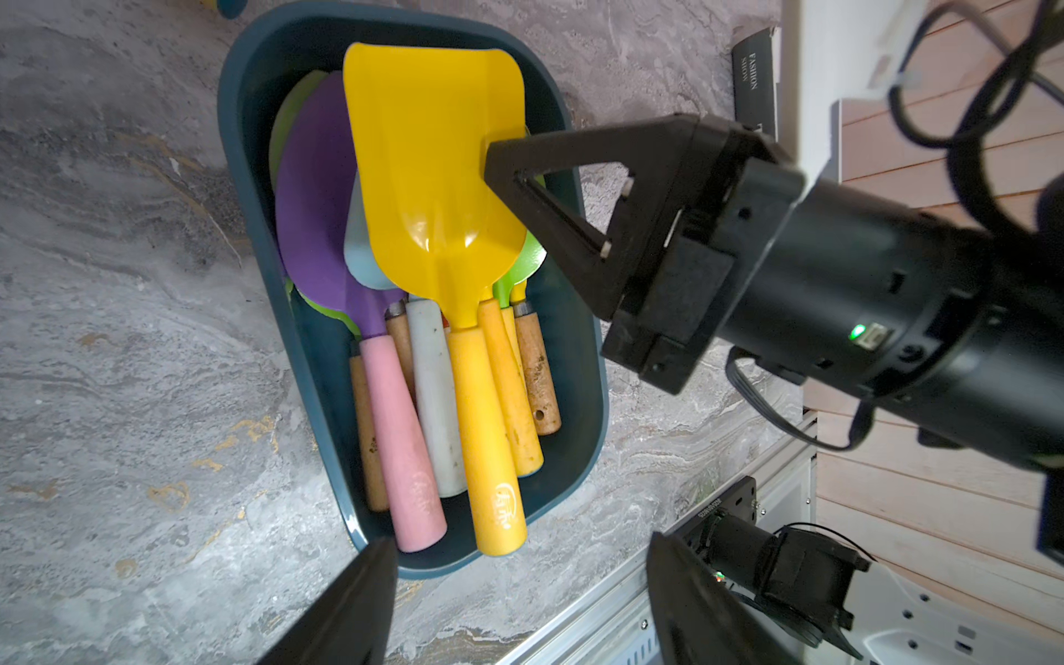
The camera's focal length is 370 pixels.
[request] Is the pink handle wider than 4 cm across?
1: Yes
2: No
[reply] 2: No
[request] Relative to where the purple blade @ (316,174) is in the frame, is the pink handle up or down?
1: down
2: up
[reply] 1: down
[request] Must the purple blade go left or right to be in the horizontal centre of the picture?
1: left
2: right
[reply] 2: right
[request] To get to the yellow shovel, does the pink handle need to travel up or down in the frame?
1: up
2: down
[reply] 1: up
